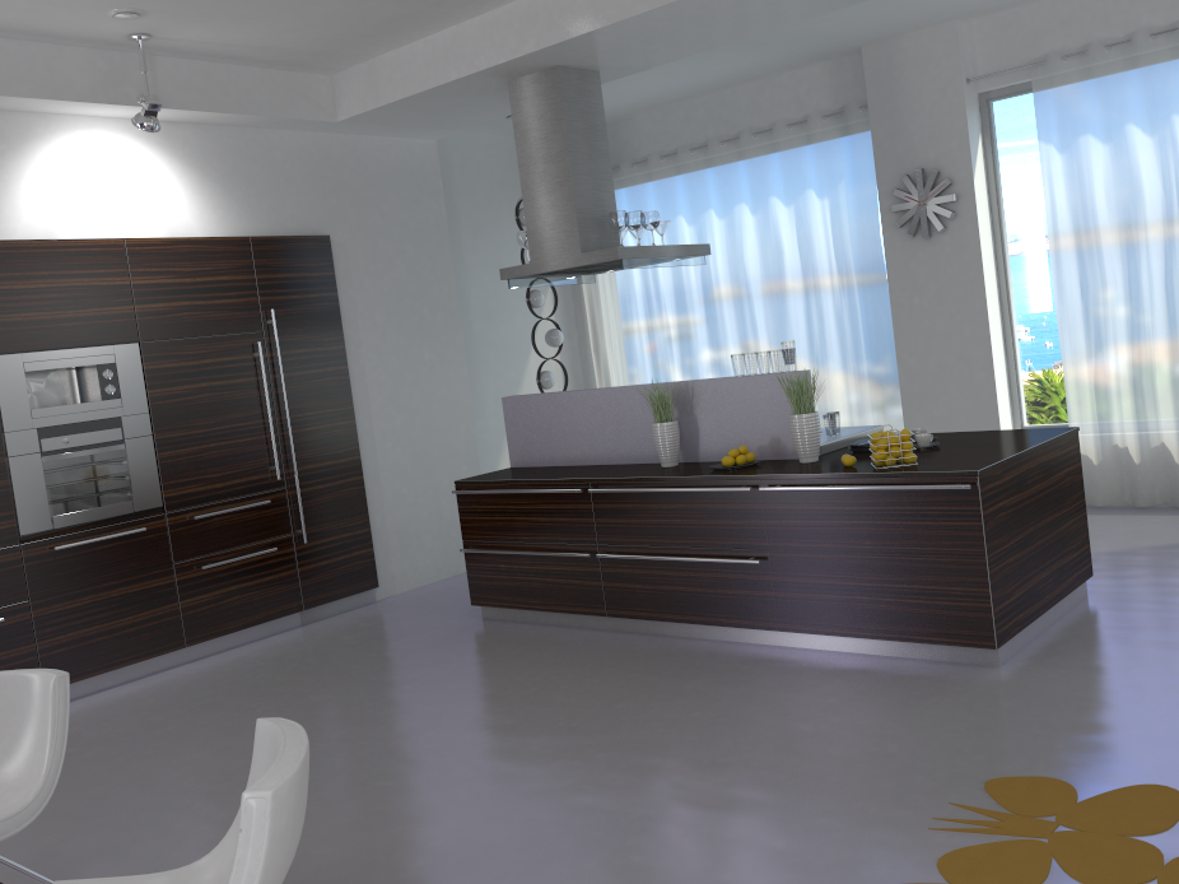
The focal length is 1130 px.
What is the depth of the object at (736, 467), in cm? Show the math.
Endpoints: (711, 468), (757, 466)
True span ≈ 23.2 cm
Span in pixels = √((757 - 711)² + (468 - 466)²) = 46 px
Depth = focal length · true span / span in pixels = 1130 · 23.2 / 46 = 569.9 cm
